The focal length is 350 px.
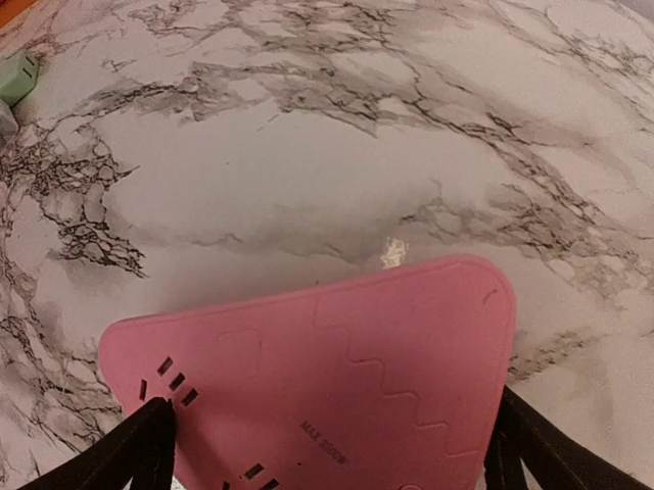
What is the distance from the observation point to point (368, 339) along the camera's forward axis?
0.265 feet

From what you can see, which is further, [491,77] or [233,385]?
[491,77]

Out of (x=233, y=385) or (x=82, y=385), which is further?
(x=82, y=385)

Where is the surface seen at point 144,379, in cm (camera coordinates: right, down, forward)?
(-5.5, 4.4, 9.7)

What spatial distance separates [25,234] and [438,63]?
0.26 metres

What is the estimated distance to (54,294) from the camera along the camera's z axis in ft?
0.49

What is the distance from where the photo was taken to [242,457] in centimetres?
8.5

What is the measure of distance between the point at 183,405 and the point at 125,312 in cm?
7.0

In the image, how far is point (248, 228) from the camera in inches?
5.70

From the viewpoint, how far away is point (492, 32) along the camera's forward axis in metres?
0.16

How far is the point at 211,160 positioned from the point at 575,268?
0.558ft

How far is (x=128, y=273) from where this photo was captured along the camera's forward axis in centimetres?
14.6

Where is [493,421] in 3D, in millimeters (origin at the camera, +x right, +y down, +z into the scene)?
(42, 43, 70)

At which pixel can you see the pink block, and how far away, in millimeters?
(327,378), 82 millimeters

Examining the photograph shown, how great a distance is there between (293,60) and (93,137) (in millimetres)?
126

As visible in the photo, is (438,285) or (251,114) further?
(251,114)

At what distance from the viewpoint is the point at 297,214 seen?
144 mm

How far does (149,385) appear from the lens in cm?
9.7
